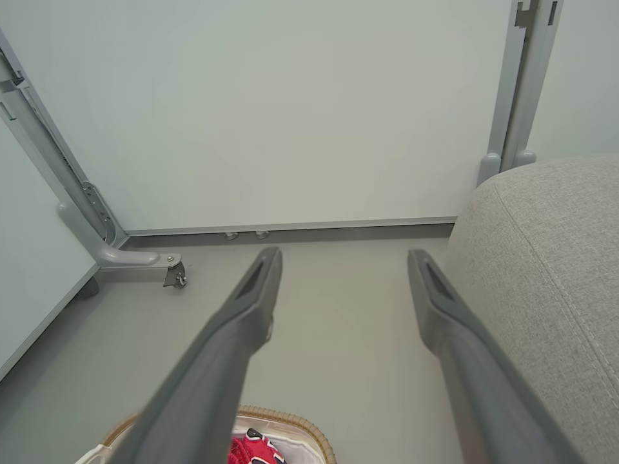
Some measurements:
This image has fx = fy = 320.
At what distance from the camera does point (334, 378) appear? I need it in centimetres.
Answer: Roughly 55.8 cm from the viewpoint.
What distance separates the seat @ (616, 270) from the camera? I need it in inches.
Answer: About 8.9 in.
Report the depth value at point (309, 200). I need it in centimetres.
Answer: 76.9 cm or so.
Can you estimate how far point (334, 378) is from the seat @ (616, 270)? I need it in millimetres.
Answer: About 448 mm apart.
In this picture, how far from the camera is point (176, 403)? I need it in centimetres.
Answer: It's 6.2 cm away.
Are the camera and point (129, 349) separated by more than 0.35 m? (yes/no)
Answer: Yes
